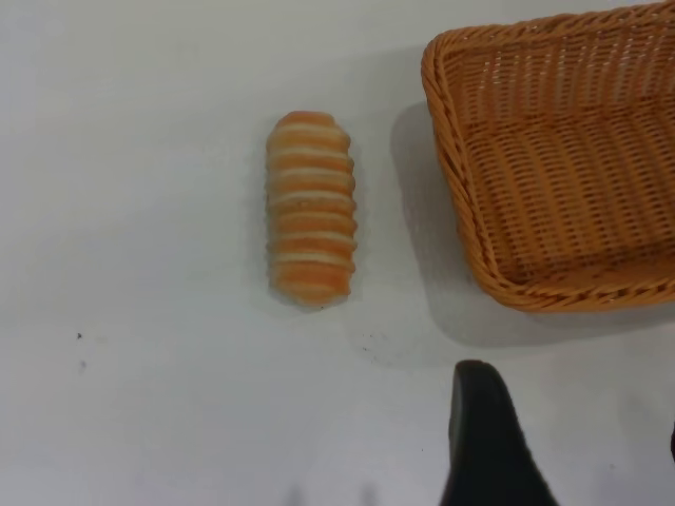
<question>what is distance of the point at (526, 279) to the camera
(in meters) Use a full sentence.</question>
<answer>The distance between the lens and the point at (526, 279) is 0.440m.</answer>
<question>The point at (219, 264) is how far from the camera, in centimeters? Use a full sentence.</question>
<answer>The z-distance from the camera to the point at (219, 264) is 44.6cm.</answer>
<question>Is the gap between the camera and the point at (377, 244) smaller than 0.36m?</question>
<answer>no</answer>
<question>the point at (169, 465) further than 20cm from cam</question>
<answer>yes</answer>
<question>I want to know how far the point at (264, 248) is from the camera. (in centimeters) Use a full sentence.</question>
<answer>Measured from the camera, the point at (264, 248) is 45.2cm away.</answer>
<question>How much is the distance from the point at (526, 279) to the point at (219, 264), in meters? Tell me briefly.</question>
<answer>Straight-line distance, the point at (526, 279) to the point at (219, 264): 0.210m.</answer>
